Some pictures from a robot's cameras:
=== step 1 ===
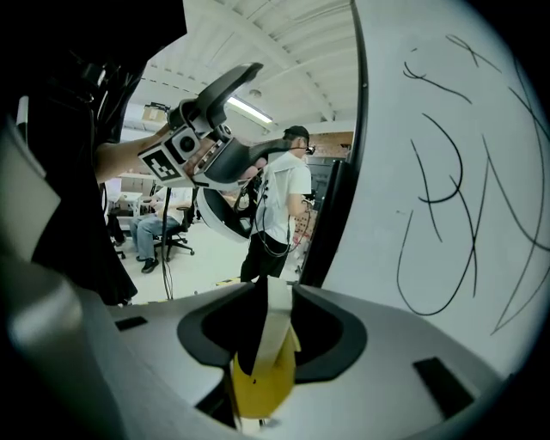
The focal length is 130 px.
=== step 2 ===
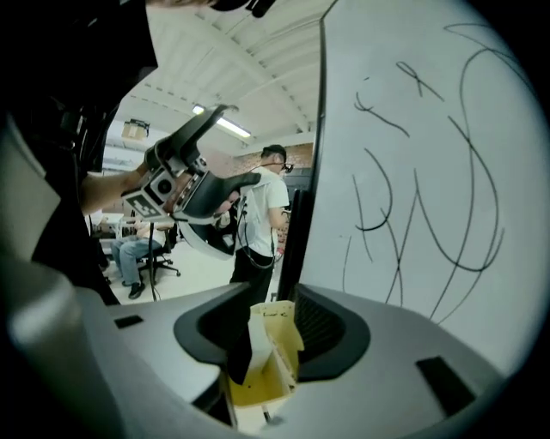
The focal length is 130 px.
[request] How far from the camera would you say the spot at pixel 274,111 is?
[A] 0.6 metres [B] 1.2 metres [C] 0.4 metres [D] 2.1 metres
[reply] D
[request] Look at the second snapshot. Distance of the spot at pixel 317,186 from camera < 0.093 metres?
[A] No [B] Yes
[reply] A
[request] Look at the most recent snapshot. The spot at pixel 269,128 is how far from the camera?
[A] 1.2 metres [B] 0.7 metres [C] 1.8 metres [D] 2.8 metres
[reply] D
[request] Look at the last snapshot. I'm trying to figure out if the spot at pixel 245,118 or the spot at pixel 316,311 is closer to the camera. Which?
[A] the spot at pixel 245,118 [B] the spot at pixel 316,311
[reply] B
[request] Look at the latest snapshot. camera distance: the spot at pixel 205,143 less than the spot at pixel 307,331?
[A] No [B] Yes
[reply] A
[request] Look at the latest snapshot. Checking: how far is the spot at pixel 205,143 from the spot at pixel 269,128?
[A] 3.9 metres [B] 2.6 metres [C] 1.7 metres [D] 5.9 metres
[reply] C
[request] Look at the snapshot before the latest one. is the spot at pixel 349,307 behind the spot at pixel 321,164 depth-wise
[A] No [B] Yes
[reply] A
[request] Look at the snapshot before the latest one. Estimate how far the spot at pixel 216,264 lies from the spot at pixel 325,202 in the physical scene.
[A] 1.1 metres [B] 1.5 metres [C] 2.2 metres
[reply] C
